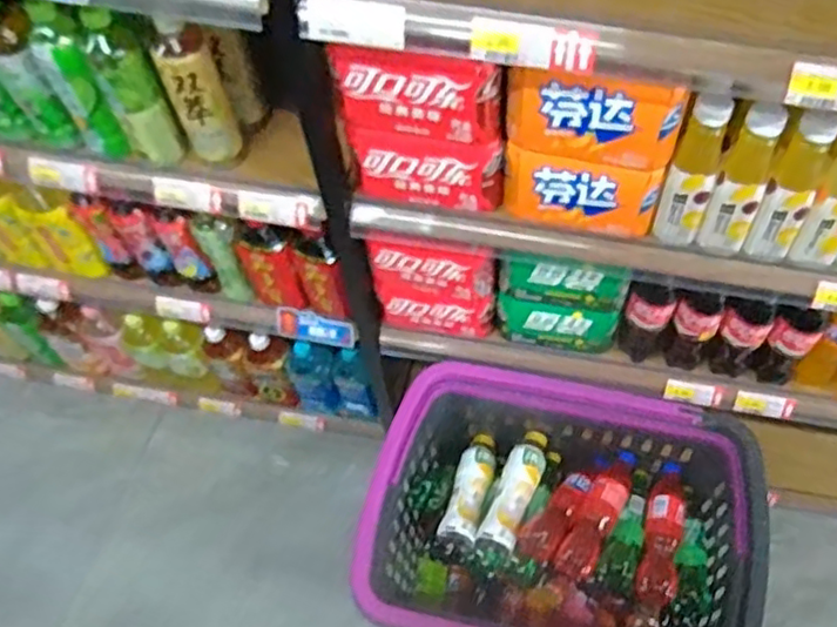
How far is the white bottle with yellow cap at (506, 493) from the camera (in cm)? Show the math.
Edges: (538, 431), (484, 570)
Actual size ≈ 25.4 cm
Size in pixels = sqrt((538 - 484)^2 + (570 - 431)^2) = 149 px
Focal length ≈ 730 px
Depth = focal length * actual size / size in pixels = 730 * 25.4 / 149 = 124.4 cm
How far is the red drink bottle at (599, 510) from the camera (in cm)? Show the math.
Edges: (629, 453), (565, 580)
Actual size ≈ 24.2 cm
Size in pixels = sqrt((629 - 565)^2 + (580 - 453)^2) = 142 px
Depth = focal length * actual size / size in pixels = 730 * 24.2 / 142 = 124.4 cm
